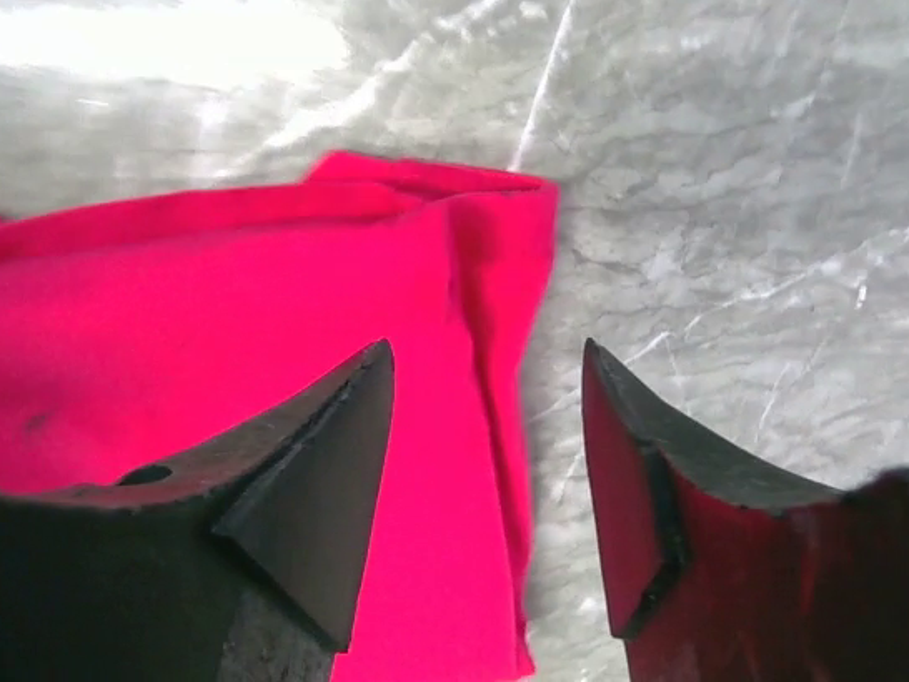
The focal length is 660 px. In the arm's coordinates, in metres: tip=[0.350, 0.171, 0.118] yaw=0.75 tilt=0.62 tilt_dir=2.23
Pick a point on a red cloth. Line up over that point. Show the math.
Red cloth: pixel (130, 328)
Going straight down, the gripper lands at: (479, 263)
Gap right in the image ~ -0.122 m
Gap up in the image ~ -0.019 m
Image right, in the arm's axes = (cos(yaw), sin(yaw)) = (cos(0.75), sin(0.75)) = (0.732, 0.682)
Image up, in the arm's axes = (-sin(yaw), cos(yaw)) = (-0.682, 0.732)
Move = gap right * image right + gap up * image up = -0.122 * (0.732, 0.682) + (-0.019) * (-0.682, 0.732) = (-0.076, -0.097) m
Goal = tip + move = (0.350, 0.171) + (-0.076, -0.097) = (0.274, 0.074) m
Distance to move = sqrt((-0.076)**2 + (-0.097)**2) = 0.123 m
Lined up before moving (within 0.02 m)? 0.123 >= 0.02, so no
